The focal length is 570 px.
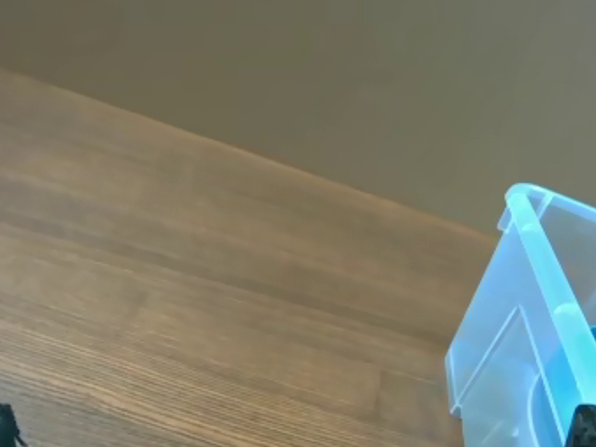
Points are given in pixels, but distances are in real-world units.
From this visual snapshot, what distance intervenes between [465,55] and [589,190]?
0.670 ft

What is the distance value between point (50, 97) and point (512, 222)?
1.503 ft

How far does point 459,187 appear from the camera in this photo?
62.1 cm

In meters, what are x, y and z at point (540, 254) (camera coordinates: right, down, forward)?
(0.125, 0.016, 0.294)

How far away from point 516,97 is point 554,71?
0.042m

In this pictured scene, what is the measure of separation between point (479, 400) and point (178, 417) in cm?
18.4

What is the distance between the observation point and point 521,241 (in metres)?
0.332

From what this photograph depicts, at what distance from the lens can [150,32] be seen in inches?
22.66

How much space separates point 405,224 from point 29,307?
1.230ft

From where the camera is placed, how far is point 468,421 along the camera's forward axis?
35.5cm

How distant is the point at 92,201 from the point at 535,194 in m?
0.322

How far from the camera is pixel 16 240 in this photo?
0.376 m

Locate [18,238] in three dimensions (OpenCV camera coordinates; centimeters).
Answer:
(-18.6, 1.0, 37.7)

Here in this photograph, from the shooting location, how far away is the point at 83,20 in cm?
57.7

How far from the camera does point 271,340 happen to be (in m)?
0.375

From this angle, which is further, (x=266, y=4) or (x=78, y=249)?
(x=266, y=4)

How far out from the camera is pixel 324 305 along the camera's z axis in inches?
16.75

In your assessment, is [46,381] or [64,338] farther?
[64,338]

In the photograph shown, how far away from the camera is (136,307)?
36.0 cm

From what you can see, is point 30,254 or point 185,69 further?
point 185,69

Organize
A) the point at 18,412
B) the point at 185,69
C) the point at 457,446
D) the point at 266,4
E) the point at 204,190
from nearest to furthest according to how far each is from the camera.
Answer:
the point at 18,412
the point at 457,446
the point at 204,190
the point at 266,4
the point at 185,69

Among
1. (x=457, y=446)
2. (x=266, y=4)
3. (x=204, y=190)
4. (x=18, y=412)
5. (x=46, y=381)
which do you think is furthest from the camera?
(x=266, y=4)

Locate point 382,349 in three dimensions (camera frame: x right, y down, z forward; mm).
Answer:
(60, 89, 403)
